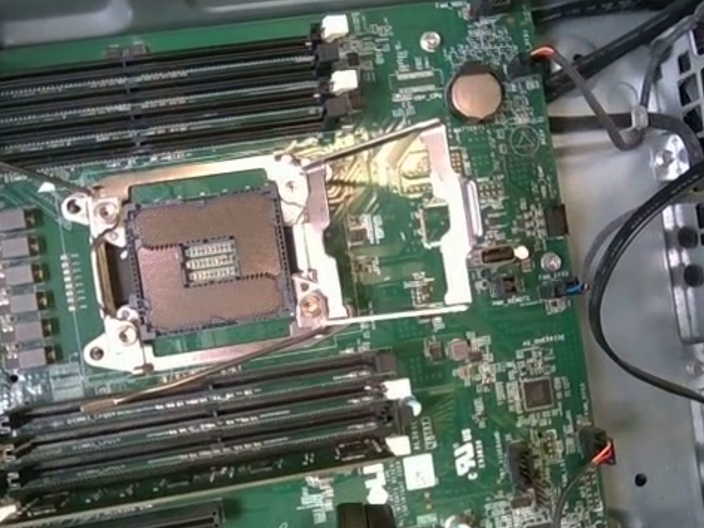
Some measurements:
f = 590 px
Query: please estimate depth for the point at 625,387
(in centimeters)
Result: Looks like 26.3cm.
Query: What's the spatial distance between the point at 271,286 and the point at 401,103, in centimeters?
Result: Straight line: 9.0cm.
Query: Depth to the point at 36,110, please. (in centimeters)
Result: 21.8cm.
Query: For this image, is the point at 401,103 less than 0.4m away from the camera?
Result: Yes.
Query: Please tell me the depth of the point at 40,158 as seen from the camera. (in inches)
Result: 8.6in or so.
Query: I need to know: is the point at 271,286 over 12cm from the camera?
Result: Yes.
